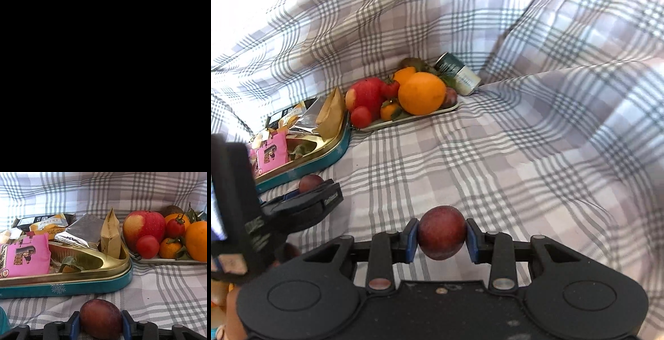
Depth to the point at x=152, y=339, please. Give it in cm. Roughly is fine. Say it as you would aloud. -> seven centimetres
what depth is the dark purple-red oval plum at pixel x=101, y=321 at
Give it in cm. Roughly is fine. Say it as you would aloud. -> twelve centimetres
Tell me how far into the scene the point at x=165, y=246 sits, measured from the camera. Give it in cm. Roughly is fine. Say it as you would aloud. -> twenty-five centimetres
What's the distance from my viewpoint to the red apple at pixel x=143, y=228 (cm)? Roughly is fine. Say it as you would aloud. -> twenty-four centimetres
